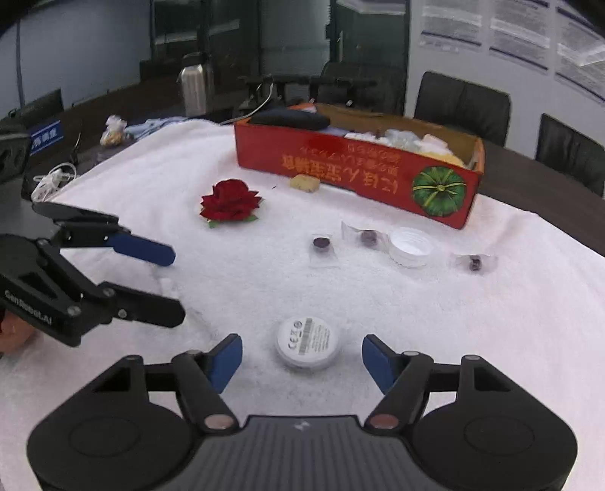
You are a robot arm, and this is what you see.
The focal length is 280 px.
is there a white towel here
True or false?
True.
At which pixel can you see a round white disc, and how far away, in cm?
(x=307, y=348), 16.5 centimetres
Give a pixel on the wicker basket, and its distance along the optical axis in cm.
I don't see any wicker basket in this image.
